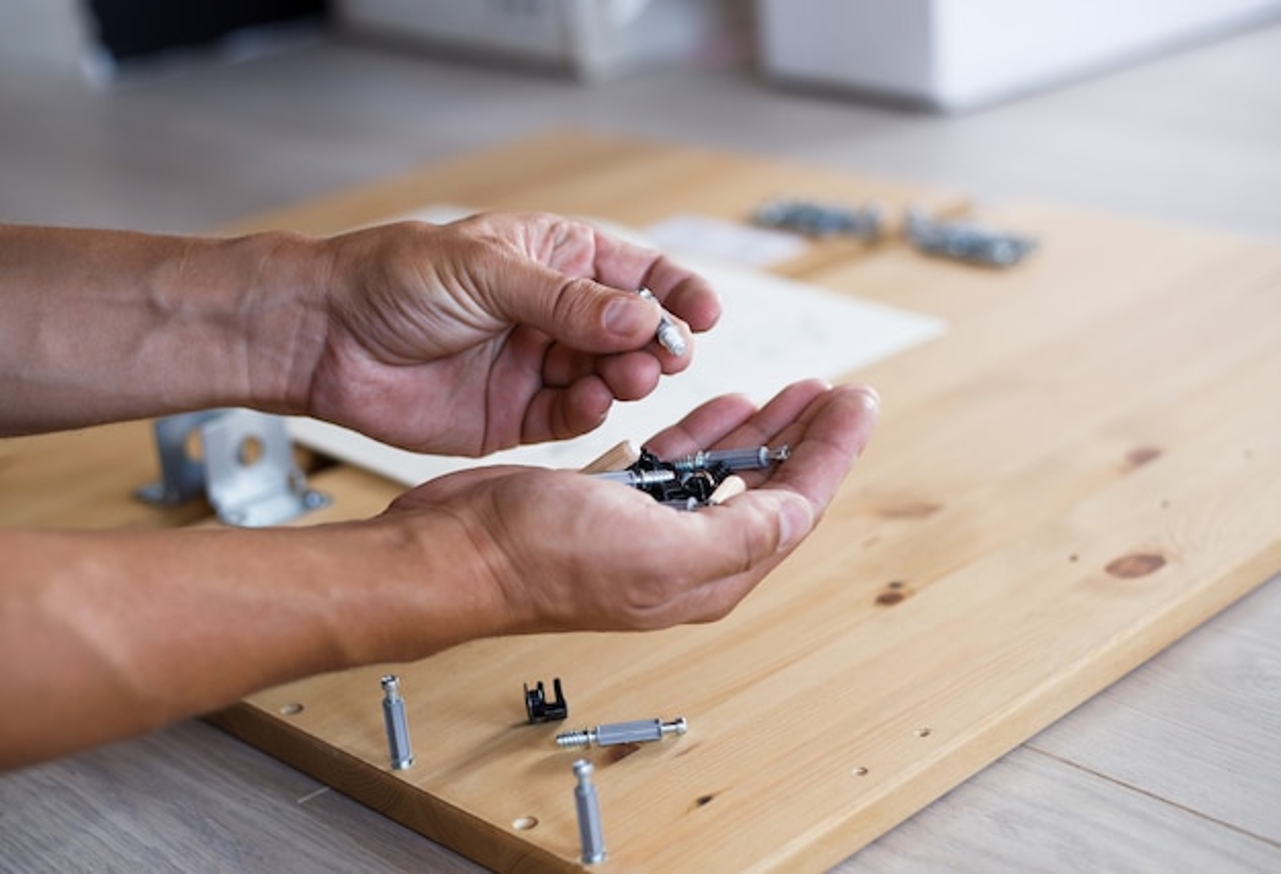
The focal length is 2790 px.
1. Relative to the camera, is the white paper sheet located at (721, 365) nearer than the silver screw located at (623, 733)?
No.
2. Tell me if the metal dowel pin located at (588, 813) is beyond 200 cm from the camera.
No.
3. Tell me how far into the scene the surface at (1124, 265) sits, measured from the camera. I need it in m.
1.375 m.
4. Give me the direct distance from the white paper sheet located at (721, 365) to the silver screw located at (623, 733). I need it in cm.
About 34.7 cm, straight-line.
